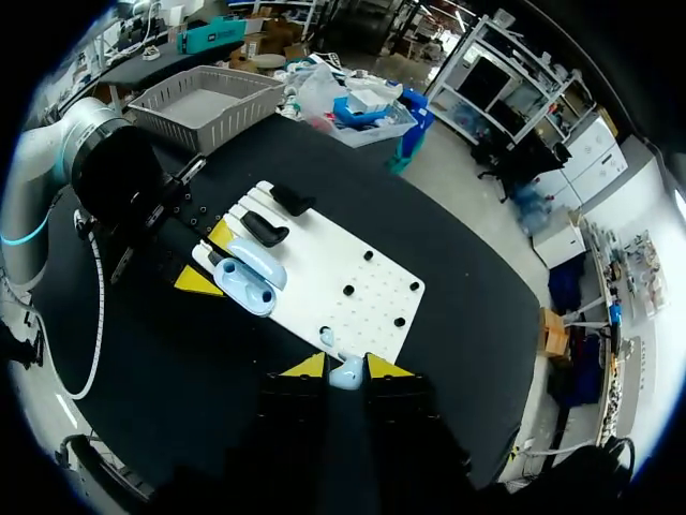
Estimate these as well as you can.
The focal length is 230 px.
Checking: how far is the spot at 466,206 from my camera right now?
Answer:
69.9 in or so.
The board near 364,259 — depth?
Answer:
Approximately 12.4 in.
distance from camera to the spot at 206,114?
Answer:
Roughly 13.9 in from the viewpoint.
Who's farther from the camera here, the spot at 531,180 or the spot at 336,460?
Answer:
Probably the spot at 531,180.
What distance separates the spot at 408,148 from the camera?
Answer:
Roughly 46.2 in from the viewpoint.
